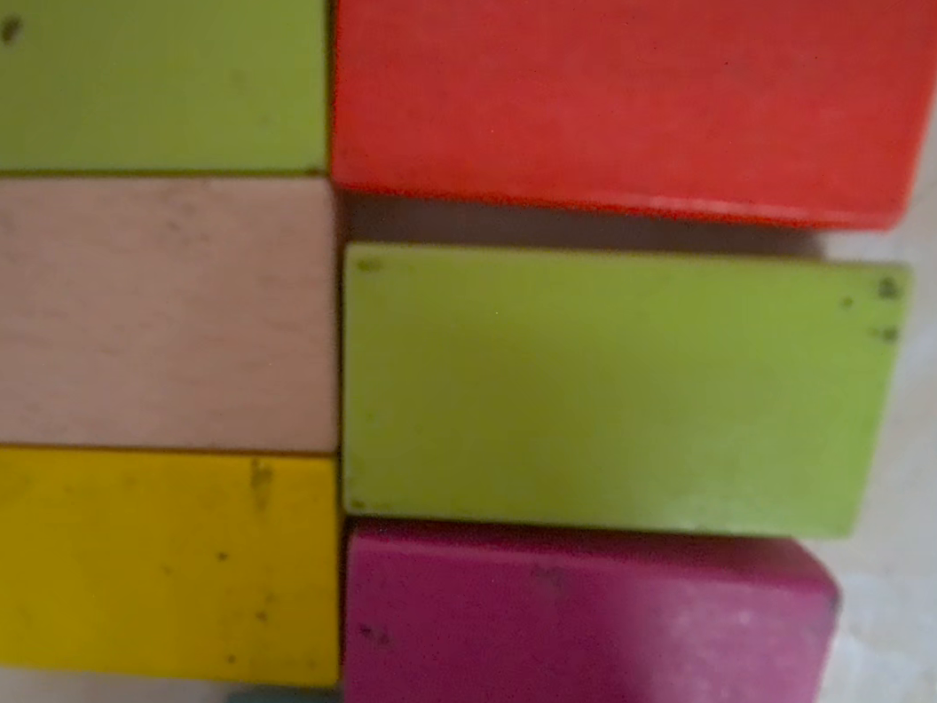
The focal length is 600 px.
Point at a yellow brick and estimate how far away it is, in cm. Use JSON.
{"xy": [59, 557], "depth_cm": 7.7}
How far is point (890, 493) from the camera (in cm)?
8.3
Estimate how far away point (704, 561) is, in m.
0.074
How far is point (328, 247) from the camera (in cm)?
6.5
